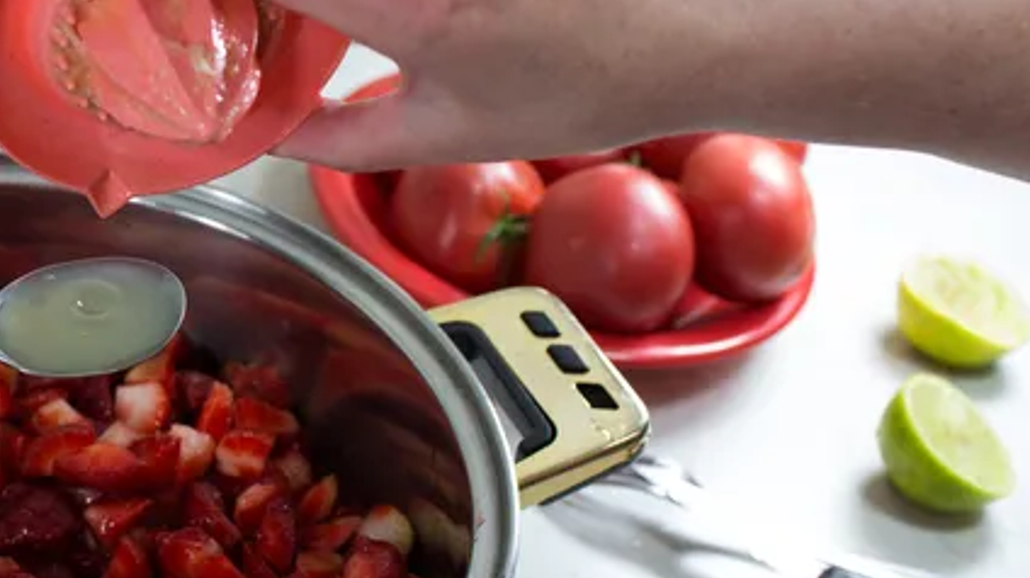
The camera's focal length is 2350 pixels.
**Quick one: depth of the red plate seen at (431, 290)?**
100.6 centimeters

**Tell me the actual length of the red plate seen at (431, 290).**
20.8 centimeters

